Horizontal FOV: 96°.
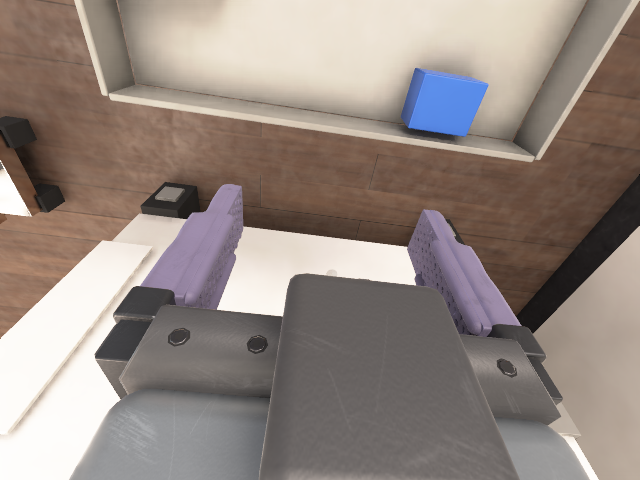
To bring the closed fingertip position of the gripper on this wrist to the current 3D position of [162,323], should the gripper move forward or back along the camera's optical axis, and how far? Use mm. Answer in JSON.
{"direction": "back", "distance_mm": 90}

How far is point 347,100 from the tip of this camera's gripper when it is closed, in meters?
0.285

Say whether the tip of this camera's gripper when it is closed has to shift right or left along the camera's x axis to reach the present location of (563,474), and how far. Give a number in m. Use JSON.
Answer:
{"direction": "right", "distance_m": 0.040}

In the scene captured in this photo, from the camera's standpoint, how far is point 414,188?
1.075 meters

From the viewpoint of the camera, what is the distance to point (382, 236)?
1.214 metres

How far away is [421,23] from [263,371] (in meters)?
0.408

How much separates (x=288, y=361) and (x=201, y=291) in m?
0.062

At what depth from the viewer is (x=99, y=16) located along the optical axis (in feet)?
0.995

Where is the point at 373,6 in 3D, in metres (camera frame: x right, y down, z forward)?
(0.060, -0.263, 0.323)

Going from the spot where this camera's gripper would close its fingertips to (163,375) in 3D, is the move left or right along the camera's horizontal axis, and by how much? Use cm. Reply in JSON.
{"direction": "left", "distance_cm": 3.8}

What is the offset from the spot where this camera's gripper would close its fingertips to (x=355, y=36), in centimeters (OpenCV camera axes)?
(3.6, -23.0, 18.2)

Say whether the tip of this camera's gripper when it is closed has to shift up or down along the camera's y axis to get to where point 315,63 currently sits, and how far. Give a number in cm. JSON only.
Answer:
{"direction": "up", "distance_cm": 20.8}

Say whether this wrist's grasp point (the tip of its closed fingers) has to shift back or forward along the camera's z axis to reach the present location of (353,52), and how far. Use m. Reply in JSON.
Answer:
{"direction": "forward", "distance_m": 0.191}

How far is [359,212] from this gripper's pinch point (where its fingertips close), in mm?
1004

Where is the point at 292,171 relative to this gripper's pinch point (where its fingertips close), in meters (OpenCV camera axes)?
(-0.106, -0.239, 0.889)

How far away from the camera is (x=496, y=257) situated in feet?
4.157

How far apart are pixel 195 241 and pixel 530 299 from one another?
1.737m

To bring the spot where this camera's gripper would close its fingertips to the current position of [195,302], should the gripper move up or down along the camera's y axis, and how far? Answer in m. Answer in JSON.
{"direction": "down", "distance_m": 0.032}

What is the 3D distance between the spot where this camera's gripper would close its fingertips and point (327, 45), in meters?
0.292

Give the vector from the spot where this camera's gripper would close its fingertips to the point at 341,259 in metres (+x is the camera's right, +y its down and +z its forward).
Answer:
(0.063, 0.073, 0.754)
